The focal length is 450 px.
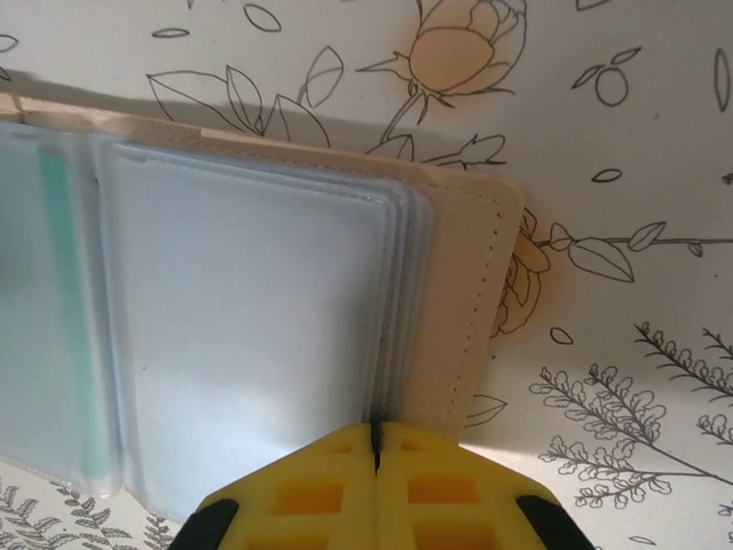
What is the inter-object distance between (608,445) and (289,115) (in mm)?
89

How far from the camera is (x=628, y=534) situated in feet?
0.309

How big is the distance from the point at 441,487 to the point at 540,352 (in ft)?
0.104

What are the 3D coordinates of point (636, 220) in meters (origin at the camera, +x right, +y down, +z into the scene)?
(0.044, -0.009, 0.074)

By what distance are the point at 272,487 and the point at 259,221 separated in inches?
1.80

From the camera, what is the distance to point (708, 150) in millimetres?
68

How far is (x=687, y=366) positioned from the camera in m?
0.079

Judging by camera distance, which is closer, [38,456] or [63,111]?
[63,111]

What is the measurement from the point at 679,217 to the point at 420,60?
4.9cm

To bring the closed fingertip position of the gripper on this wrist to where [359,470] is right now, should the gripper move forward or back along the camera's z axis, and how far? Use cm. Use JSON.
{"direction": "back", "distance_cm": 2.2}

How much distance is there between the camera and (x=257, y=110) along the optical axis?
0.083 m

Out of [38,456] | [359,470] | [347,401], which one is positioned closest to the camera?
[359,470]

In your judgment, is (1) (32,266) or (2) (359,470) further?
(1) (32,266)

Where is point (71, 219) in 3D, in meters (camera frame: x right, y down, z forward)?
(-0.065, -0.012, 0.096)

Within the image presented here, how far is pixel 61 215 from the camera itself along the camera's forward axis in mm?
96

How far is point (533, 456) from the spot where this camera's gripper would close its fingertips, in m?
0.033

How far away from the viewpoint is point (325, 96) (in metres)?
0.079

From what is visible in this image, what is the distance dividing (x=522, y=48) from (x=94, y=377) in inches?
4.67

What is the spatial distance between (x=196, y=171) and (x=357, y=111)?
33 mm

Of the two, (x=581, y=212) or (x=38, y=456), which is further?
(x=38, y=456)

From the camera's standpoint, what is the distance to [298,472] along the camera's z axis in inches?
2.81

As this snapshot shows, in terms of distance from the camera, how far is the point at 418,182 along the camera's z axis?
0.079m

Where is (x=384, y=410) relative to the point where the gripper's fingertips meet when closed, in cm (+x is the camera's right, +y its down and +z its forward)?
(0.2, -0.7, 0.0)

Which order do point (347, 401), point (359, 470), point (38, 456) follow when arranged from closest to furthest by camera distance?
point (359, 470) < point (347, 401) < point (38, 456)

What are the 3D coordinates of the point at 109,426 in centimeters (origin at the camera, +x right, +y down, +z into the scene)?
(-6.8, 4.0, 11.6)

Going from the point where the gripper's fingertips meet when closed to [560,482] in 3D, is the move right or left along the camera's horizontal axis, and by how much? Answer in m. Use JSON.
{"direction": "right", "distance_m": 0.039}

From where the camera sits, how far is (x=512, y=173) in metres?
0.076
